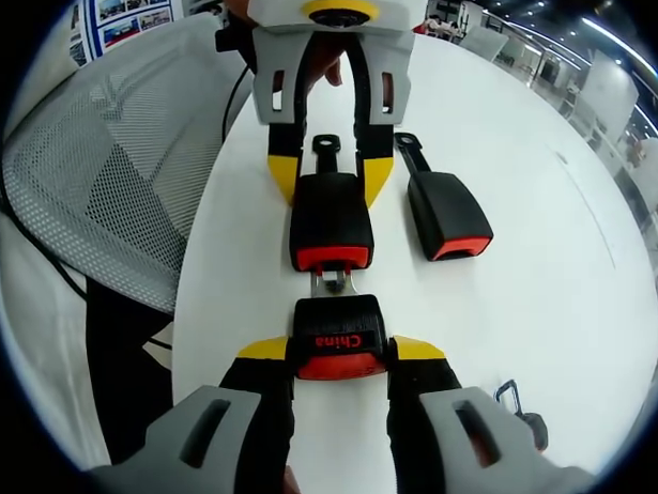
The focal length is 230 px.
- Which has more distance from the camera: point <305, 72> or point <207, 242>?
= point <207, 242>
- Which has more distance from the camera: point <386, 277> or point <503, 143>?
= point <503, 143>
- Which has more distance from the camera: point <154, 241> or point <235, 132>?
= point <235, 132>
